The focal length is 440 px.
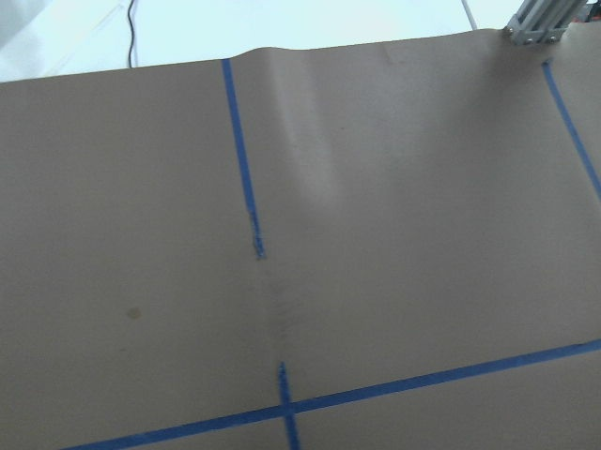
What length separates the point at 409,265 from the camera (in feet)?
1.509

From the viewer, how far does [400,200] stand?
1.588ft

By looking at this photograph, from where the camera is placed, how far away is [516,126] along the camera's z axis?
0.524 m

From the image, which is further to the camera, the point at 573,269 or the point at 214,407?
the point at 573,269

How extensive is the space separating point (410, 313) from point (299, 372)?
0.127m

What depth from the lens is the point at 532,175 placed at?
503mm

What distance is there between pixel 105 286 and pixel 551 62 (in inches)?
23.42

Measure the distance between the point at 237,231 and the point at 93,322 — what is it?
165 millimetres

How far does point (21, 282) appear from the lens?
16.99 inches

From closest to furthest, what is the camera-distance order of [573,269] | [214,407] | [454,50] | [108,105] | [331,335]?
[214,407], [331,335], [573,269], [108,105], [454,50]

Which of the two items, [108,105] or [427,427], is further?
[108,105]

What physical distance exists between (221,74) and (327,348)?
1.113 feet

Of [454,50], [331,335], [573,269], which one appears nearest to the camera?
[331,335]

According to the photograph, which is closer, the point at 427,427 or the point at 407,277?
the point at 427,427

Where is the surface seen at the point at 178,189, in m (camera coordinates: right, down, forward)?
(-0.132, -0.041, 0.473)

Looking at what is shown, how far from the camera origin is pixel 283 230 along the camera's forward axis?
1.524ft

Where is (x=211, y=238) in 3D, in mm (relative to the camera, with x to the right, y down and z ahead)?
(-93, 12, 457)

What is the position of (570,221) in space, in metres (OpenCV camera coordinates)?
(0.301, -0.007, 0.487)

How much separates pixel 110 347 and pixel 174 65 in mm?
329

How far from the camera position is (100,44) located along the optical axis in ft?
2.101

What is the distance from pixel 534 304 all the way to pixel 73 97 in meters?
0.557

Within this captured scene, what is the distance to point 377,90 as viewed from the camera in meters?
0.529

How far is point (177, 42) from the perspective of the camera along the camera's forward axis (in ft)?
2.139
